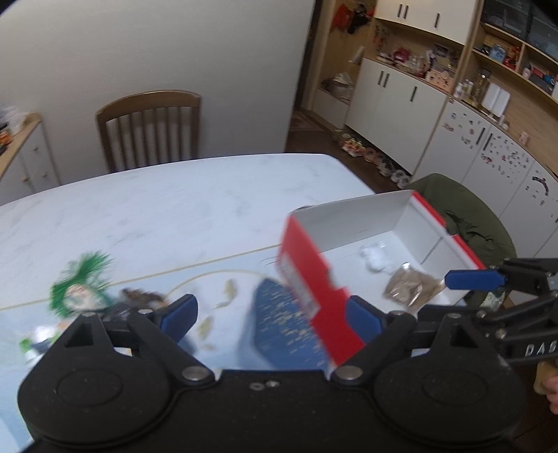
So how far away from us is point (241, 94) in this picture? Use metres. Depth: 1.132 m.
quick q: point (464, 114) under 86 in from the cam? Yes.
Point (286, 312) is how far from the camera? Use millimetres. 354 mm, roughly.
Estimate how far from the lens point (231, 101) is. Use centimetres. Roughly 113.6 cm.
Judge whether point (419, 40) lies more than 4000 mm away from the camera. No.
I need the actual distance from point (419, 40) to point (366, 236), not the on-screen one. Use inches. roughly 99.1 in
